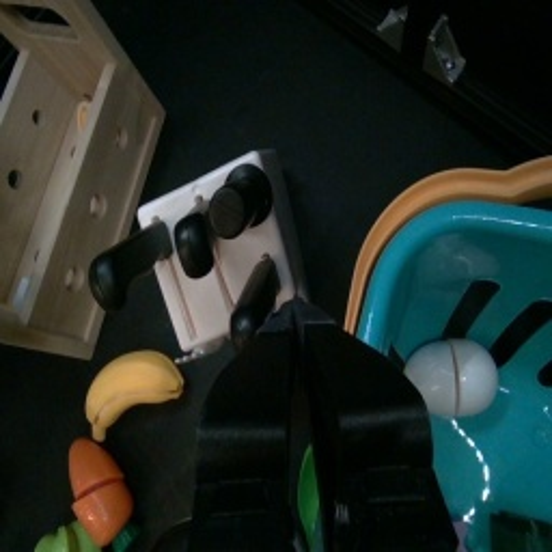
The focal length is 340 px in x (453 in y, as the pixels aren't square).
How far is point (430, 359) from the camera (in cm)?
21.8
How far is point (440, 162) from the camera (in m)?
0.280
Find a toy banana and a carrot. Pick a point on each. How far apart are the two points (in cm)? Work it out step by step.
Toy banana: pixel (134, 391), depth ≈ 28.0 cm
Carrot: pixel (91, 492), depth ≈ 26.3 cm
Gap across the image ≈ 6.2 cm
Depth gap = 28.0 − 26.3 = 1.7 cm
Distance = √(gap across the image² + depth gap²) = √(6.2² + 1.7²) = 6.4 cm
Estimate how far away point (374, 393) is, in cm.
7.8
